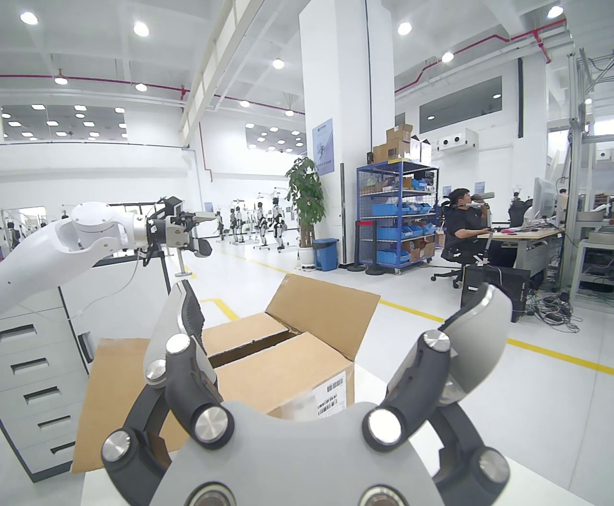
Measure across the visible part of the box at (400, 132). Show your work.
Actual size ≈ 28.9 cm
Edge pixels: (386, 134), (411, 132)
Size in the image = sqrt((411 - 386)^2 + (134 - 132)^2) = 25 px
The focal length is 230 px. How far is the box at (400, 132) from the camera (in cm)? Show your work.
Depth = focal length * actual size / size in the image = 230 * 28.9 / 25 = 265.9 cm
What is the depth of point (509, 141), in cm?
436.2
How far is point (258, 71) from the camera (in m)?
4.268
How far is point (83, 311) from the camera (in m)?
0.844
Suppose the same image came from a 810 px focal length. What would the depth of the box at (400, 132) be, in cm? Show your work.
Depth = focal length * actual size / size in the image = 810 * 28.9 / 25 = 936.4 cm
